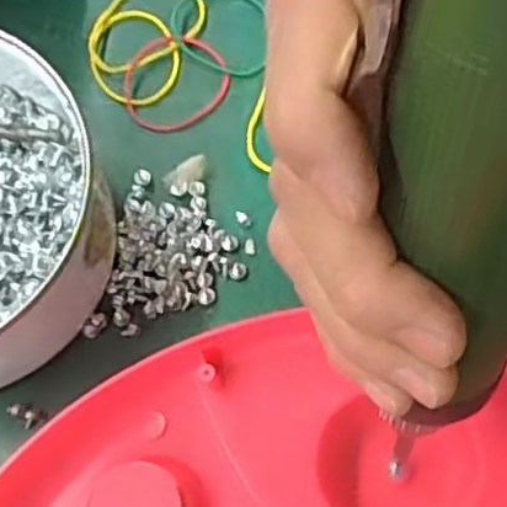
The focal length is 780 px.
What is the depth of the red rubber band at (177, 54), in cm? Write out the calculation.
Opposite edges: (127, 80), (232, 80)
Real span ≈ 4.8 cm
Apparent span = 232 − 127 = 105 px
Depth = focal length × real span ÷ apparent span = 780 × 4.8 ÷ 105 = 35.7 cm
